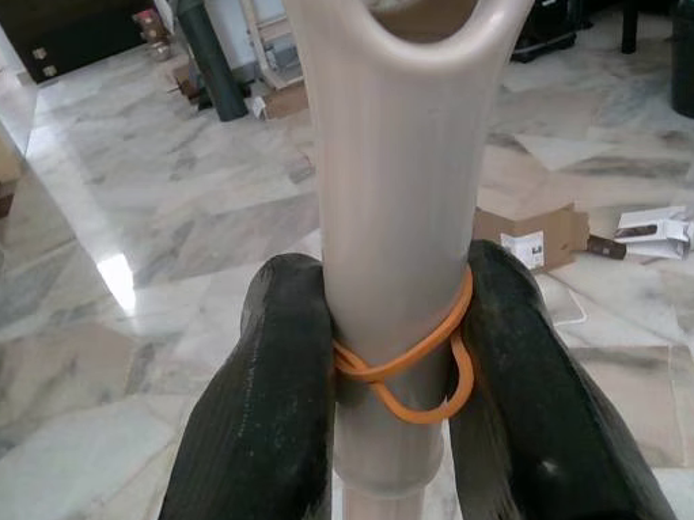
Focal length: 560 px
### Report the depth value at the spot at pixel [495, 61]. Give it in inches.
~2.5 inches

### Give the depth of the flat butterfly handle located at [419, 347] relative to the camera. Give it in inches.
can't see any flat butterfly handle

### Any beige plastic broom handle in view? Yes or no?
yes

